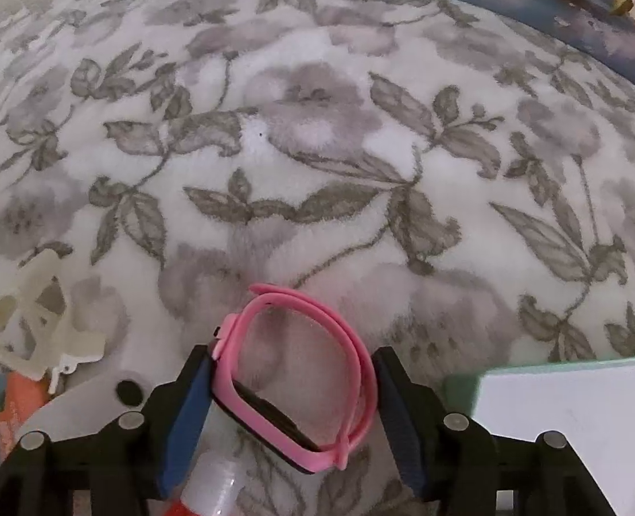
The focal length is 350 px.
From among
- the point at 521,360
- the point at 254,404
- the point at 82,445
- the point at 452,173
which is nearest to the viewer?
the point at 82,445

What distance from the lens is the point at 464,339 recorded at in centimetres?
13.2

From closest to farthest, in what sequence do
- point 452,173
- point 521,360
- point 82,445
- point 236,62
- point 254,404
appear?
point 82,445
point 254,404
point 521,360
point 452,173
point 236,62

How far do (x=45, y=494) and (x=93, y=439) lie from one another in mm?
19

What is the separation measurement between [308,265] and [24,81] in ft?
0.928

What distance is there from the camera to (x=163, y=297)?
13.5 centimetres

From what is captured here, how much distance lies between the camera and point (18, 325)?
128mm

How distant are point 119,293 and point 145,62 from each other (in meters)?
0.152

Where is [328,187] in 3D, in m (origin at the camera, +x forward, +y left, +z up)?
(0.151, -0.005, 0.030)

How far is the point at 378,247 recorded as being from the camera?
143mm

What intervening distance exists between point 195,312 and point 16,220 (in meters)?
0.129

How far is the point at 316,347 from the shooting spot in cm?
13.1

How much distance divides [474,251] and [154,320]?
13.8cm

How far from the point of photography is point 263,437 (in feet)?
0.322

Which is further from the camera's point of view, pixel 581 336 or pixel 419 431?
pixel 581 336

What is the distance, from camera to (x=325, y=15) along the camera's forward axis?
196 millimetres

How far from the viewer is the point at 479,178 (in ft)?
0.510

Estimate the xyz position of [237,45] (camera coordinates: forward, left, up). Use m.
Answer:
(0.185, 0.046, 0.131)

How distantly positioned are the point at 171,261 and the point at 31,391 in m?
0.087

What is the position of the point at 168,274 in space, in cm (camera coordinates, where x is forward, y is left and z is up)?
(13.8, 6.2, -0.7)

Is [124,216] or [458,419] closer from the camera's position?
[458,419]

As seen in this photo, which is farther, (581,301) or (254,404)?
(581,301)

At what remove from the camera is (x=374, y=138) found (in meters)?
0.161
